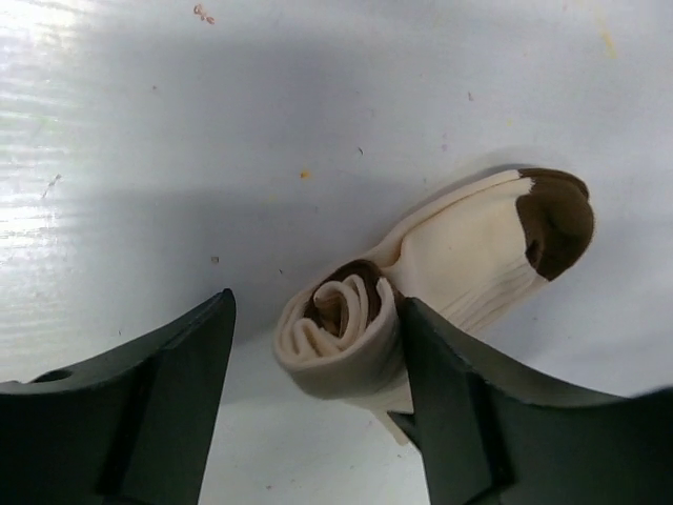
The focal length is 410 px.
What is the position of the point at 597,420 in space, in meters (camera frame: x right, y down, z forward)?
(0.028, 0.018, 0.043)

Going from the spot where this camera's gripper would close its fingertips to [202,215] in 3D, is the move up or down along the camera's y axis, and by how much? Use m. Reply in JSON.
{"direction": "up", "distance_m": 0.031}

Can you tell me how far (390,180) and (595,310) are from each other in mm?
174

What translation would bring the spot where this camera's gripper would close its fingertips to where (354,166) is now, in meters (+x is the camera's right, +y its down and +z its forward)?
(0.013, -0.050, 0.002)

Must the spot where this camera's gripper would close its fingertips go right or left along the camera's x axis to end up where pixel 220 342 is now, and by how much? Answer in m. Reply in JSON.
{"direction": "left", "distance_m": 0.030}

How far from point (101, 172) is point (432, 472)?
12.6 centimetres

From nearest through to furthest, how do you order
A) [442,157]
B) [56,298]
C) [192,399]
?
[192,399] → [56,298] → [442,157]

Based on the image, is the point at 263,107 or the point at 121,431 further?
the point at 263,107

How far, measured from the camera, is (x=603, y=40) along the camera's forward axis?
17.0 cm

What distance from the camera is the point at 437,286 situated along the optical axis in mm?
171

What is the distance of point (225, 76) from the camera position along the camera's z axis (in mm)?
123

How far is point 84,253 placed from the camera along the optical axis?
12.8 cm

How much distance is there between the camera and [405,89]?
0.146 metres

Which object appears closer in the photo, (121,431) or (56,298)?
(121,431)

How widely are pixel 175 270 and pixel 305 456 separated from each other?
0.390 ft

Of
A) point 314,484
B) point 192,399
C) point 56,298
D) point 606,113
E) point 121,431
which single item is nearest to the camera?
point 121,431

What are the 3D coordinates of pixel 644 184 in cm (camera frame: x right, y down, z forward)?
(16.4, -3.8, 21.6)

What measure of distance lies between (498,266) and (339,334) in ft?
0.264

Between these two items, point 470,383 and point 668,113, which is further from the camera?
point 668,113

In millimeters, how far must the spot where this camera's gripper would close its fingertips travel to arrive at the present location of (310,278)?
16

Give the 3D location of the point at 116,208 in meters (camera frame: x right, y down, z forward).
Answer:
(-0.068, -0.014, 0.127)

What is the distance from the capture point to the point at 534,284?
192 mm

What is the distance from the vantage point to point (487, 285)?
7.12 inches

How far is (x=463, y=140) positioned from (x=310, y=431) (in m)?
0.149

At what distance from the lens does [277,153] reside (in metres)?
0.138

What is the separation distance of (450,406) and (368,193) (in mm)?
89

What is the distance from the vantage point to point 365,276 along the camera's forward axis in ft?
0.506
